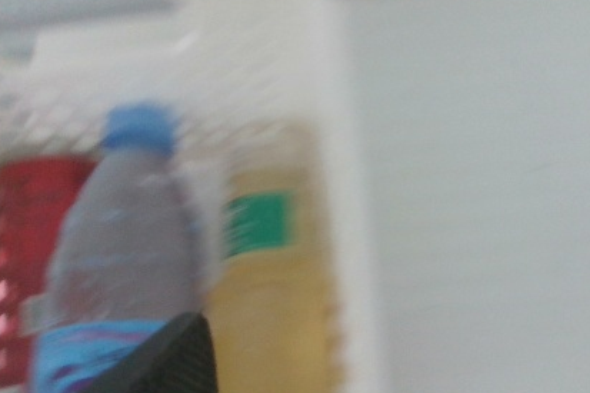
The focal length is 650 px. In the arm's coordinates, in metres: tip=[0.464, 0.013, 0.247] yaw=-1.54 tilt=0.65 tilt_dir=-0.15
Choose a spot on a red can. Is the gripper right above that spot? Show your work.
Red can: at (25, 247)
Going straight down, the gripper lands at: (343, 369)
Error right in the image ≈ -0.155 m
Error up in the image ≈ 0.061 m
Image right, in the arm's axes = (cos(yaw), sin(yaw)) = (cos(-1.54), sin(-1.54)) = (0.031, -1.000)
Image up, in the arm's axes = (-sin(yaw), cos(yaw)) = (1.000, 0.031)
Move = error right × image right + error up × image up = -0.155 × (0.031, -1.000) + 0.061 × (1.000, 0.031) = (0.056, 0.157) m
New position = tip + move = (0.464, 0.013) + (0.056, 0.157) = (0.520, 0.170) m
Distance to move = √(0.056² + 0.157²) = 0.167 m
Lined up (within 0.02 m)? 0.167 ≥ 0.02, so no
